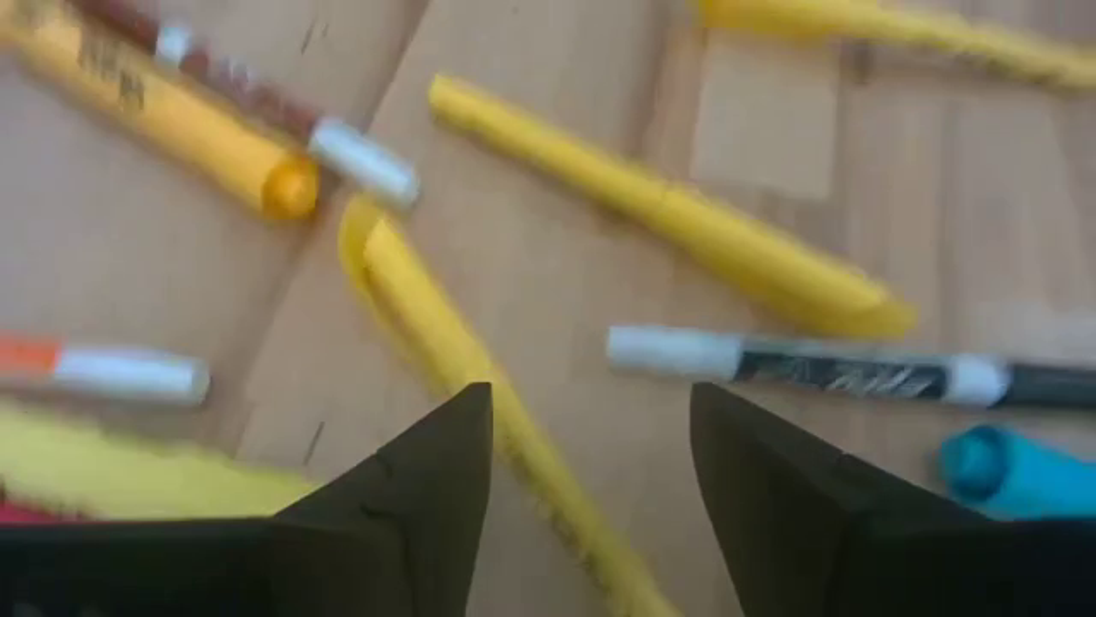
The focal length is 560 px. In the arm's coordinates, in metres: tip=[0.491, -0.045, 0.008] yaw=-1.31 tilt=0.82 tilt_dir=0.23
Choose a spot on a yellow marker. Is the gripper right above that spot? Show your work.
Yellow marker: pixel (819, 292)
Where the gripper would land: (586, 430)
Offset right in the picture ≈ 0.054 m
Offset up in the picture ≈ 0.030 m
Picture right, in the arm's axes = (cos(yaw), sin(yaw)) = (cos(-1.31), sin(-1.31)) = (0.258, -0.966)
Picture up, in the arm's axes = (-sin(yaw), cos(yaw)) = (0.966, 0.258)
Move = offset right × picture right + offset up × picture up = 0.054 × (0.258, -0.966) + 0.030 × (0.966, 0.258) = (0.043, -0.044) m
New position = tip + move = (0.491, -0.045) + (0.043, -0.044) = (0.534, -0.089) m
Length of the move = √(0.043² + (-0.044)²) = 0.062 m
Lined up (within 0.02 m)? 0.062 ≥ 0.02, so no
